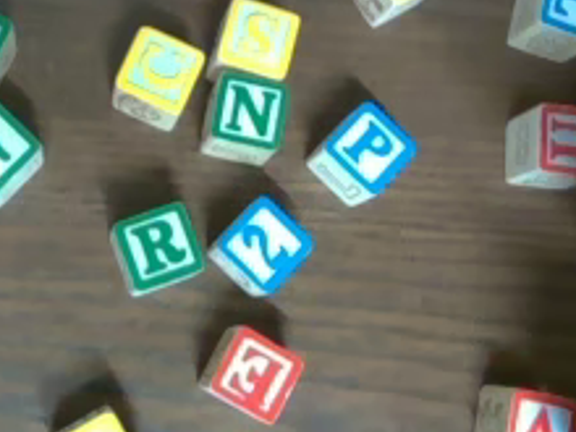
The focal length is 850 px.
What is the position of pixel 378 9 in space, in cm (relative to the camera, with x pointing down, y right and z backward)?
(-9.3, 3.9, -39.6)

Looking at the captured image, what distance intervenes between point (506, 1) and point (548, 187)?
0.09 meters

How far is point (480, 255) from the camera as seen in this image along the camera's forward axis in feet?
1.33

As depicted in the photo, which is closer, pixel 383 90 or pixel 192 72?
pixel 192 72

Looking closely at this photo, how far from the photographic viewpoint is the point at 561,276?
414 millimetres

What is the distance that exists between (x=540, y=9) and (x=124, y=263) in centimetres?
21.6

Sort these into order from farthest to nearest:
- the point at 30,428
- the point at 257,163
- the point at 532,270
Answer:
the point at 532,270 > the point at 257,163 > the point at 30,428

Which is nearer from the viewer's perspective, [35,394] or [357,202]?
[35,394]

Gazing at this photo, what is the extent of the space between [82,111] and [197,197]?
6.4 centimetres

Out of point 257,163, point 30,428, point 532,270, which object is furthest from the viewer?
point 532,270

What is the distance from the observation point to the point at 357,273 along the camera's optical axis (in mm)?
390

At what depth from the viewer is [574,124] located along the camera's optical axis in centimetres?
39.2

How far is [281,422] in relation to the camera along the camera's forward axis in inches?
14.61

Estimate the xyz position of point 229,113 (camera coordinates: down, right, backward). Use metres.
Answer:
(-0.042, -0.026, -0.354)

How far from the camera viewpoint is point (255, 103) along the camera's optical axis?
1.173 feet

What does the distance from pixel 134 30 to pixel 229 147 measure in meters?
0.07

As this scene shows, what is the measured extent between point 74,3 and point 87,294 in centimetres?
13.1

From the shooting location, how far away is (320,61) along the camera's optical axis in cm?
40.1

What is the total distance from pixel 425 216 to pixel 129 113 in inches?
5.59

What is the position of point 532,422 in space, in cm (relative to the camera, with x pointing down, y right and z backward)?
(8.5, 9.9, -36.7)

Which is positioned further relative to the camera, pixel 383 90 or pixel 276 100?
pixel 383 90

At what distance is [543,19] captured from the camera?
397mm

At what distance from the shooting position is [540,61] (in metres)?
0.43
